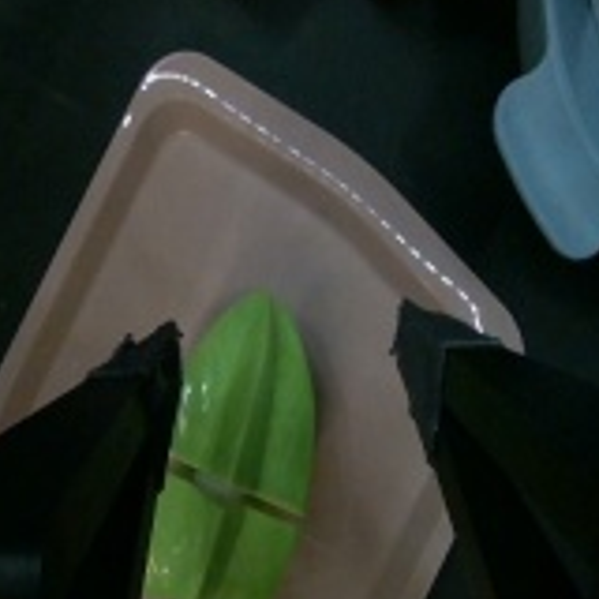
Estimate depth: the spot at (533, 140). Report lengths in m. A rough figure will do.

0.16 m

Depth estimate for the spot at (28, 585), please. Report lengths in m. A rough figure will do.

0.07 m

Find the depth of the spot at (387, 305). Report lengths in m. A rough figure will do.

0.21 m

How far back from the lens is the spot at (211, 263)? Report lengths in m. A rough figure will do.

0.21 m

Estimate how far from the lens the spot at (327, 151) is. Report lengths in m. A rough figure will do.

0.20 m

What's the distance to the spot at (140, 102) from the camera position? Report lengths in m. A rough figure will do.

0.20 m

